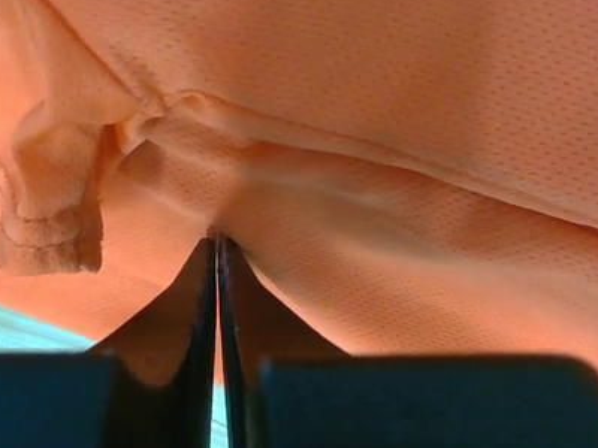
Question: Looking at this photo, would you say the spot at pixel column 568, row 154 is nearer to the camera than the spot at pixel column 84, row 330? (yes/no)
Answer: Yes

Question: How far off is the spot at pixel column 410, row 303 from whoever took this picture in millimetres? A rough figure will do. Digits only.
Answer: 145

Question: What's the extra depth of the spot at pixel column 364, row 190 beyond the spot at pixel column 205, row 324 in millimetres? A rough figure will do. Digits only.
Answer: 22

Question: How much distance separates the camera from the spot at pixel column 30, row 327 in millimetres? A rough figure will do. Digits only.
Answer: 201

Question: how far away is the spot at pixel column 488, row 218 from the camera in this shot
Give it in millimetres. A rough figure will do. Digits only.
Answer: 113

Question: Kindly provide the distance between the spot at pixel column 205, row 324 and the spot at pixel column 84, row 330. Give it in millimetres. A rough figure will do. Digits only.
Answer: 113

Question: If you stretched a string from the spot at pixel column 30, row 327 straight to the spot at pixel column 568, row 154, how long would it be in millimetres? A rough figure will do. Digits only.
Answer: 180

